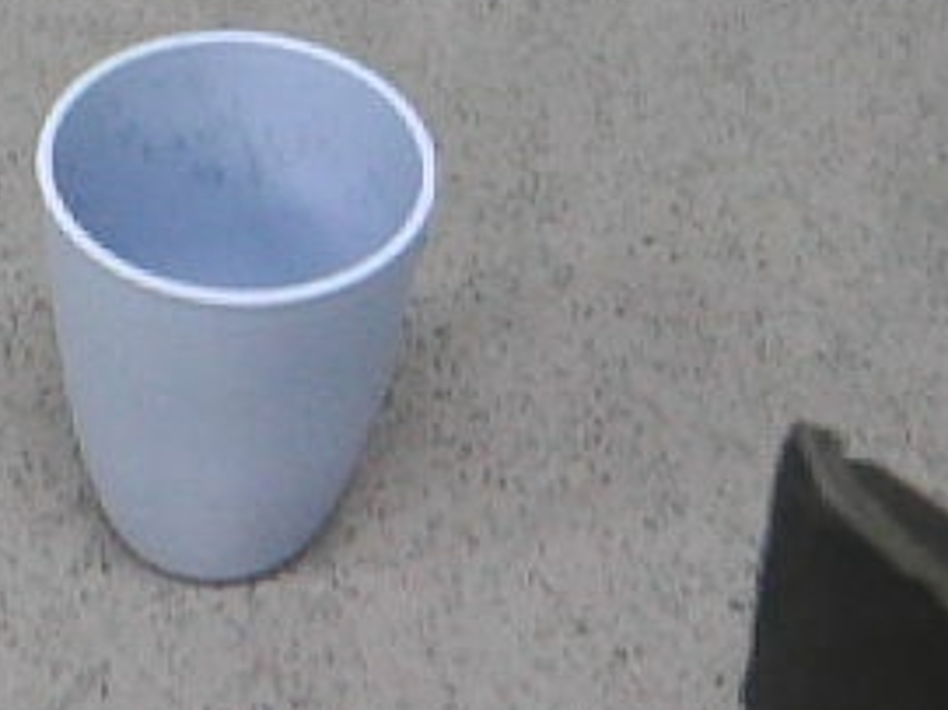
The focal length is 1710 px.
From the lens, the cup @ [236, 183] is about 38.1 centimeters away.
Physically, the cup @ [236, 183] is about 12.0 centimeters in length.
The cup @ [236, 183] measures 6.8 centimeters across.
